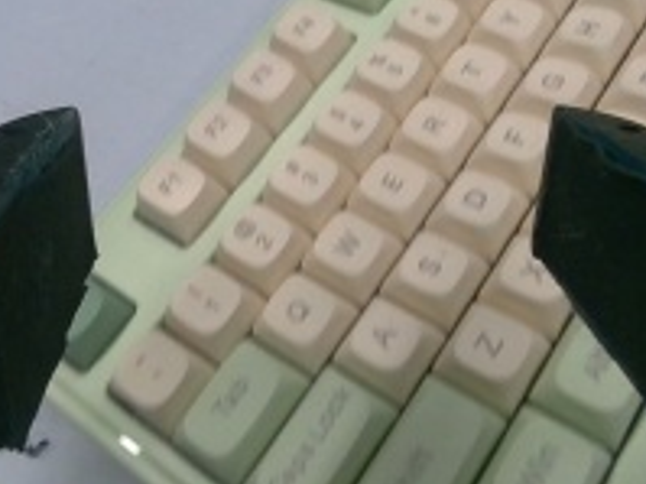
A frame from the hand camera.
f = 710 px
Question: How far does the keyboard @ (x=501, y=138) sit from the spot at pixel (x=157, y=352), in inches? Answer in JSON.
Answer: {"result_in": 3.6}

Question: Relative to the camera, is the keyboard @ (x=501, y=138) farther off than the spot at pixel (x=524, y=482)? Answer in JSON.
Answer: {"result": true}

Question: Estimate how far from the lens the spot at pixel (x=241, y=303) is. Give it in inches. Answer in JSON.
Answer: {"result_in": 6.1}

Question: From this vantage point, how far off is the spot at pixel (x=157, y=352), in inches? Answer in JSON.
Answer: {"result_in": 6.0}

Question: I'd like the distance from the camera to the spot at pixel (x=495, y=368). Give it in inches. Answer in JSON.
Answer: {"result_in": 5.5}

Question: At what distance from the camera does the spot at pixel (x=102, y=479) appear, in inches? Answer in JSON.
Answer: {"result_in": 7.0}

Question: Depth to the spot at pixel (x=209, y=404), please. Give it in inches. Answer in JSON.
Answer: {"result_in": 5.8}

Question: Camera distance of the spot at pixel (x=618, y=479), in inches? Answer in JSON.
Answer: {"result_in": 5.2}

